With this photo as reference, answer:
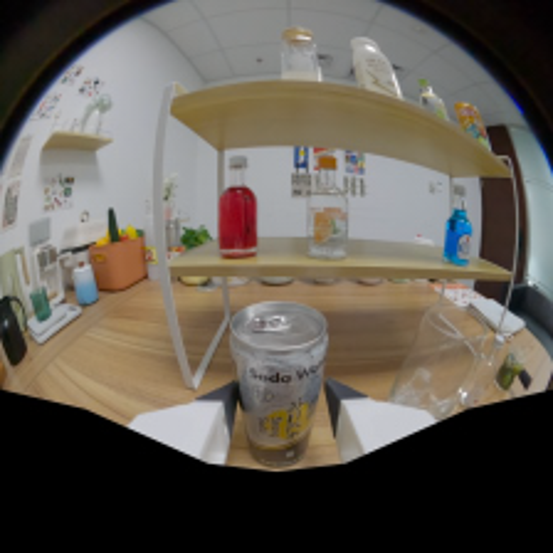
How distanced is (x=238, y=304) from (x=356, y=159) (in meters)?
1.921

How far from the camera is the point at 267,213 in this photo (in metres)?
1.937

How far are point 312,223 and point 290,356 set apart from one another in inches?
5.12

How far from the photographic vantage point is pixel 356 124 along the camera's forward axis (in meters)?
0.194

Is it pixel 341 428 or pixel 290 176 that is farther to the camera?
pixel 290 176

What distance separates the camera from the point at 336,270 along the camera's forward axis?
6.91 inches

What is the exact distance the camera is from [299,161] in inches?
69.97

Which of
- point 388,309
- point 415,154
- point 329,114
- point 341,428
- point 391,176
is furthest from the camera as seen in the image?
point 391,176

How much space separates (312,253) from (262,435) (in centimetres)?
15.7

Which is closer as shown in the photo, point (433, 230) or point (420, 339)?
point (420, 339)

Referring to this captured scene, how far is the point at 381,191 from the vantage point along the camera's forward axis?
1.811 metres

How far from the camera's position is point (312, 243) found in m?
0.194

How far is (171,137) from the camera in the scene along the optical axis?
1.260 m

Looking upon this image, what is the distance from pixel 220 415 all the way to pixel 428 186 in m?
2.594

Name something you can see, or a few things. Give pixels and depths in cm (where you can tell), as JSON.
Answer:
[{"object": "panelled ceiling", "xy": [235, 28]}, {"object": "wooden counter", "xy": [117, 346], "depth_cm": 28.7}, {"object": "two-tier shelf", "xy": [334, 117], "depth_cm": 18.4}]

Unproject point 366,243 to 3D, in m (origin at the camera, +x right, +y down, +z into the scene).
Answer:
(0.139, -0.054, 0.311)

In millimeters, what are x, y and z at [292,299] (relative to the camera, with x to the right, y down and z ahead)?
(38, 52, 510)

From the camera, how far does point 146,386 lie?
0.219 meters
